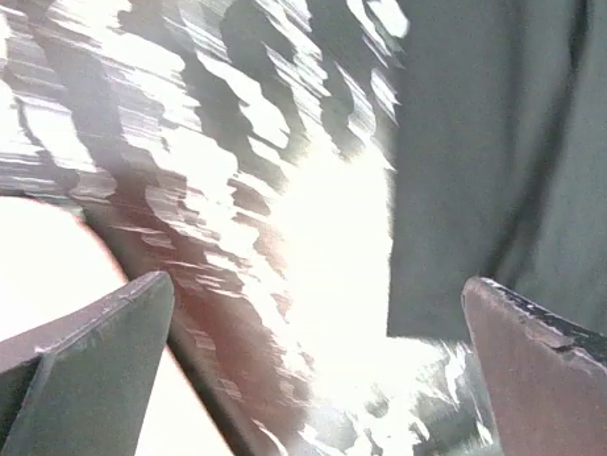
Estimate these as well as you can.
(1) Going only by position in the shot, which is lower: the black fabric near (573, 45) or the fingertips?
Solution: the fingertips
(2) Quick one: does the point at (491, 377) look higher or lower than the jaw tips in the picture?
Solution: lower
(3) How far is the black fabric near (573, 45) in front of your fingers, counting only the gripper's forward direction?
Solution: 22 centimetres
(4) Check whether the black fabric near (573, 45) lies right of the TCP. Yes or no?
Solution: yes
